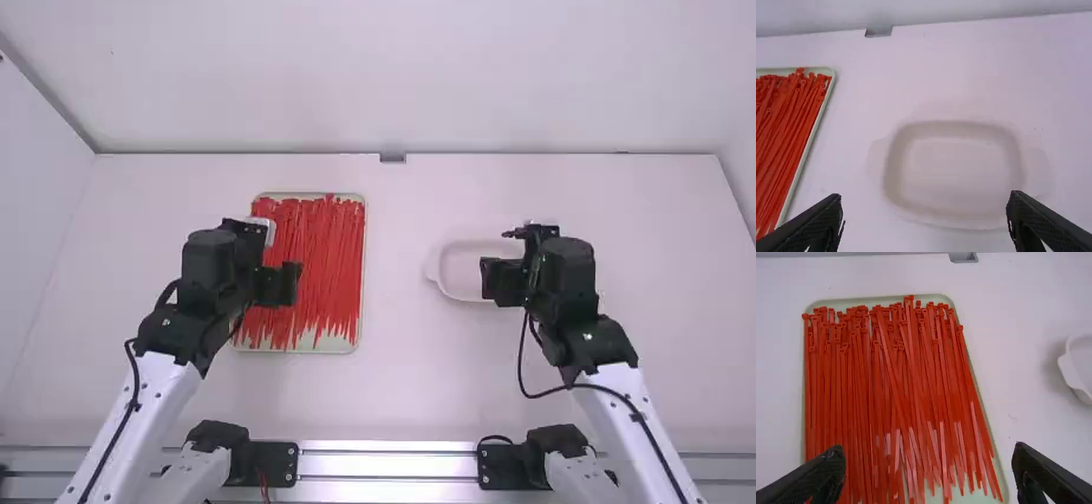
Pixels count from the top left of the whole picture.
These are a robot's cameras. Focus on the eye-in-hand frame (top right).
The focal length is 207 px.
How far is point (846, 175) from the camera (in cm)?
33.0
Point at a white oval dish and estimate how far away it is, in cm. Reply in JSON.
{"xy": [952, 168], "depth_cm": 30.4}
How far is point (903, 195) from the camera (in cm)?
29.9
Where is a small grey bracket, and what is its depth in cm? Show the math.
Pixel: (879, 31)
Edge pixels: (865, 32), (892, 30)
Size in the image = sqrt((892 - 865)^2 + (32 - 30)^2) = 27 px
Physical size ≈ 6.6 cm
Distance = focal length * physical size / size in the image = 207 * 6.6 / 27 = 50.6 cm
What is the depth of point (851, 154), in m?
0.345
